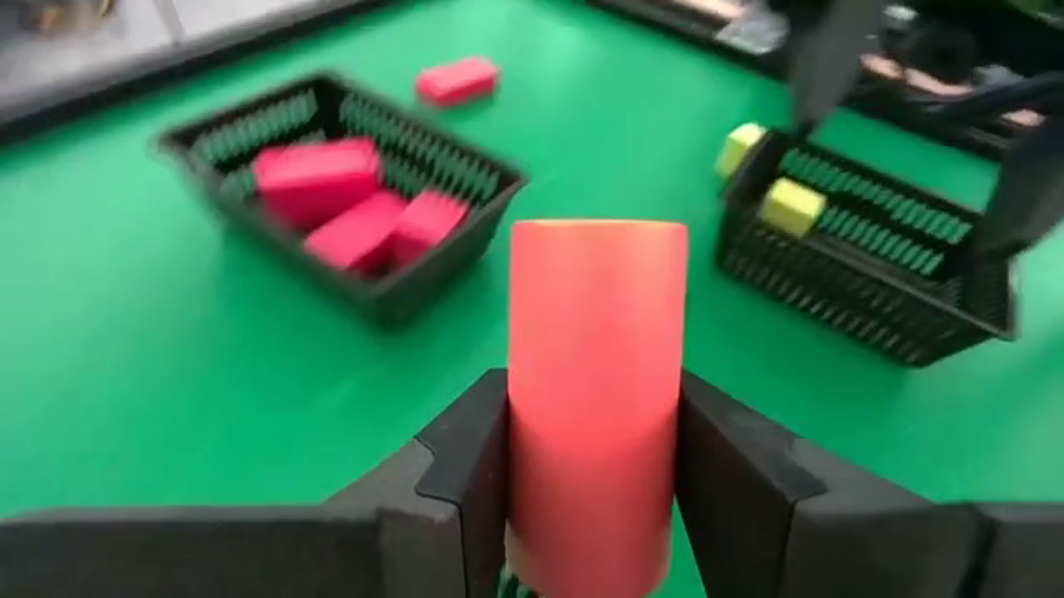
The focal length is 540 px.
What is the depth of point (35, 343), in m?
0.258
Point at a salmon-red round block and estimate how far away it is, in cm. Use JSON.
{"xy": [596, 268], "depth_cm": 7.7}
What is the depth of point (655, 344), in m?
0.081
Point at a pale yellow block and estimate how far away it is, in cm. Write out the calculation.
Position in the image: (792, 206)
Edge pixels: (766, 195), (815, 219)
Apparent span = √((815 − 766)² + (219 − 195)²) = 55 px
True span ≈ 3.4 cm
Distance from the camera = focal length × true span ÷ apparent span = 540 × 3.4 ÷ 55 = 33.4 cm
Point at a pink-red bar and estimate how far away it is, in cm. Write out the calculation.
Position in the image: (463, 80)
Edge pixels: (418, 93), (497, 71)
Apparent span = √((497 − 418)² + (93 − 71)²) = 82 px
True span ≈ 6.8 cm
Distance from the camera = focal length × true span ÷ apparent span = 540 × 6.8 ÷ 82 = 44.8 cm
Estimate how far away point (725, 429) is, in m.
0.076
